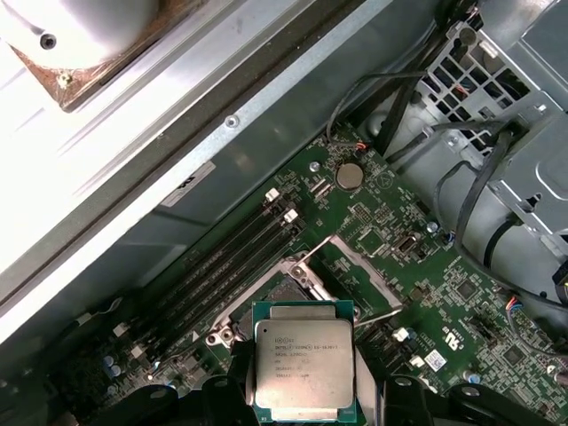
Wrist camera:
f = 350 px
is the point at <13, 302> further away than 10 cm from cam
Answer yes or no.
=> yes
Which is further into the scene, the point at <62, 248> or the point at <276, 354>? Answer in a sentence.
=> When the point at <62, 248> and the point at <276, 354> are compared by camera distance, the farther is the point at <276, 354>.
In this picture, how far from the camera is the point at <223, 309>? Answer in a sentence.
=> The point at <223, 309> is at a depth of 26.6 cm.
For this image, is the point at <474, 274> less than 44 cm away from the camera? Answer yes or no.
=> yes
